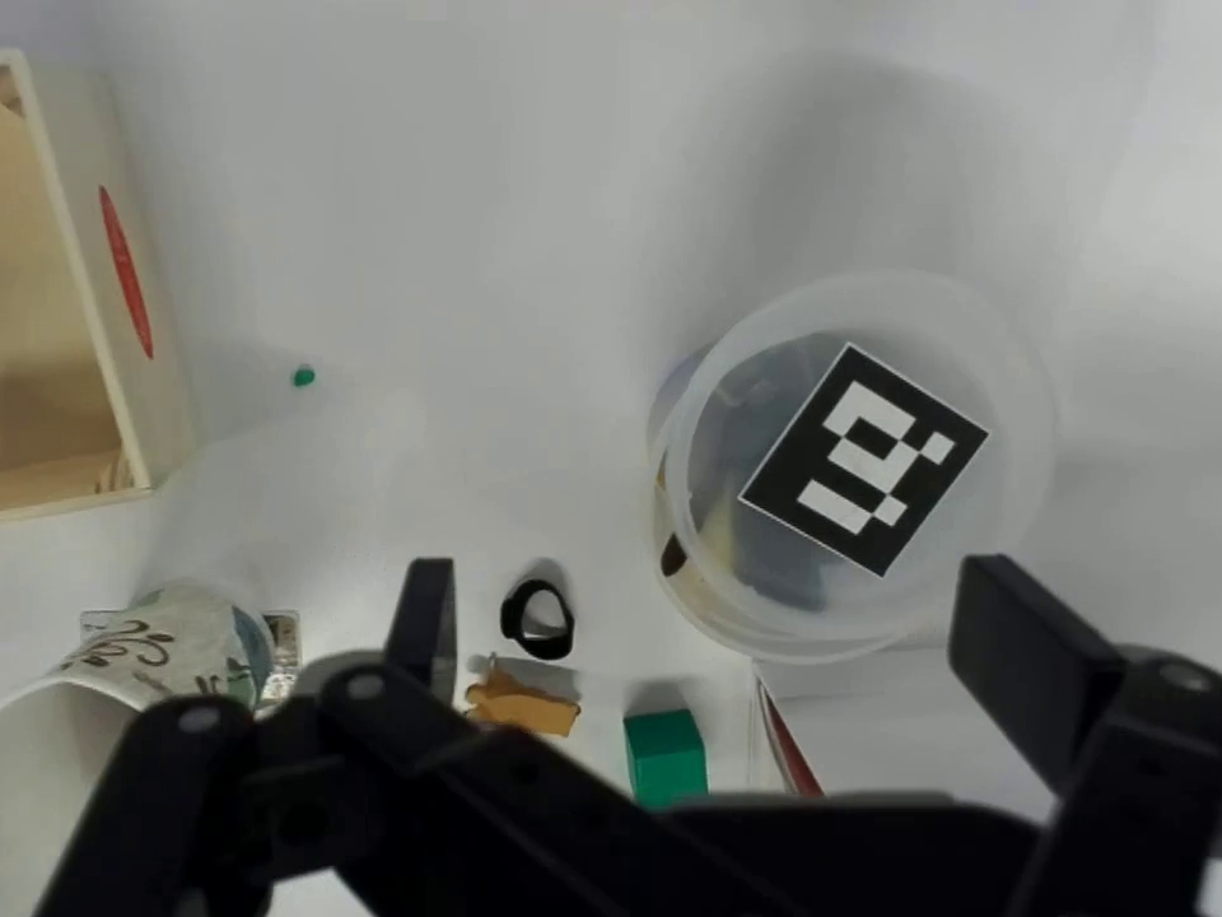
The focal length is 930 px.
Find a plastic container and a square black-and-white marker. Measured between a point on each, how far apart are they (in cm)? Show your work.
Plastic container: pixel (763, 587), depth ≈ 31.2 cm
Square black-and-white marker: pixel (876, 447), depth ≈ 28.6 cm
Gap across the image ≈ 5.4 cm
Depth gap = 31.2 − 28.6 = 2.6 cm
Total distance = √(gap across the image² + depth gap²) = √(5.4² + 2.6²) = 6.0 cm
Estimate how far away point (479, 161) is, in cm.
33.2
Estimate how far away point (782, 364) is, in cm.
27.9
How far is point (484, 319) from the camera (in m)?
0.350
